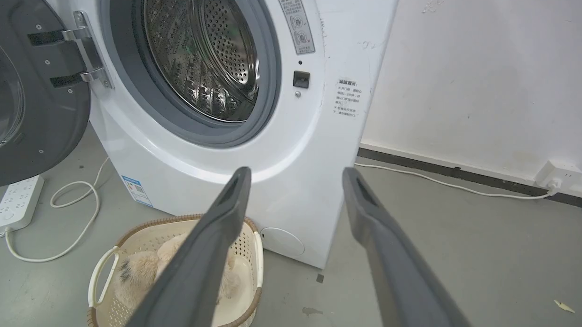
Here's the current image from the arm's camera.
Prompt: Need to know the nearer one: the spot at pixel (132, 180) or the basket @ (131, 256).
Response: basket @ (131, 256)

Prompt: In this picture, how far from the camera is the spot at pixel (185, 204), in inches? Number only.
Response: 23.7

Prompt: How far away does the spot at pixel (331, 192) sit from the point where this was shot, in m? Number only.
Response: 0.398

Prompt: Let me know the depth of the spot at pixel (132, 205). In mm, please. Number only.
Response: 730

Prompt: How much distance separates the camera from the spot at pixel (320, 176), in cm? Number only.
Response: 38.5

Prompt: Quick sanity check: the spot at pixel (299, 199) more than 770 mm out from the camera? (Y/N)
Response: N

